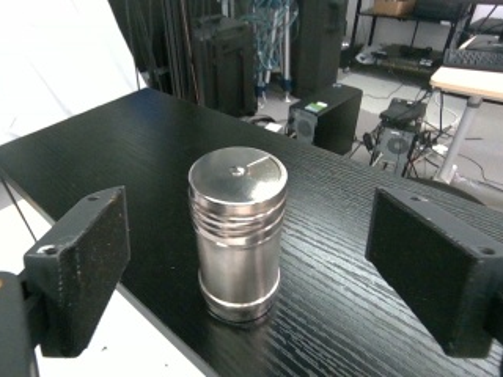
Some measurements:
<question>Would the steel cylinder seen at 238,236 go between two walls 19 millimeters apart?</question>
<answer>No.</answer>
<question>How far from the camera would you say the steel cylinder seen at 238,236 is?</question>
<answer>135 millimeters.</answer>
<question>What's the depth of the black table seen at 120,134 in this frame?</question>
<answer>344 millimeters.</answer>
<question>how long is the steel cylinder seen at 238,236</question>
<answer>90 millimeters.</answer>
